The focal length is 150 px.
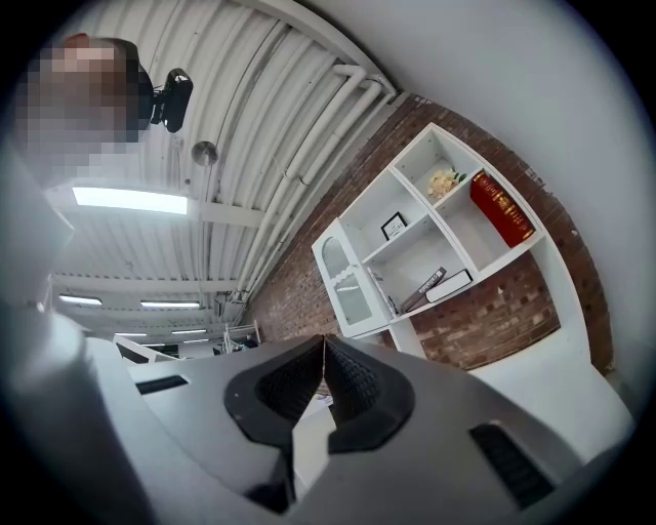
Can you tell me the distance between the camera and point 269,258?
6.970ft

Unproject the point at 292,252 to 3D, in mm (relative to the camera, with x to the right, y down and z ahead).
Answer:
(-473, -97, 1970)

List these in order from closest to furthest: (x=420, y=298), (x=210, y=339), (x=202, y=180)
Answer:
1. (x=420, y=298)
2. (x=202, y=180)
3. (x=210, y=339)

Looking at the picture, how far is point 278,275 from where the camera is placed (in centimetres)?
228.3

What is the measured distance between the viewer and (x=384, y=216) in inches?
36.76

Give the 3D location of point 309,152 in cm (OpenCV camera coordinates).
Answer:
(-15.7, -83.8, 105.7)

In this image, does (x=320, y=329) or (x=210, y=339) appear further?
(x=210, y=339)

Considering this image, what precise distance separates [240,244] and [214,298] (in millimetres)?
2117

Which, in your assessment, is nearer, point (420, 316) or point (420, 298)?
point (420, 298)

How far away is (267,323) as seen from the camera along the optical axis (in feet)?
8.697

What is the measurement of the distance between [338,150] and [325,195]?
18.55 inches

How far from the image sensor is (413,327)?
0.762 m

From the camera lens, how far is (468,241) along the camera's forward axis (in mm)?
585

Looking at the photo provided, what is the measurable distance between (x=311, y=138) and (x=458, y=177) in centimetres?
98.1

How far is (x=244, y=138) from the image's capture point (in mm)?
1063

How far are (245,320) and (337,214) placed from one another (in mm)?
4256

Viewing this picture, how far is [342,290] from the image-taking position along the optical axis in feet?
2.840

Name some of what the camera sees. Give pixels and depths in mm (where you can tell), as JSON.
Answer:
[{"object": "red book", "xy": [502, 208]}, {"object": "dark books", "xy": [436, 288], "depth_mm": 494}]
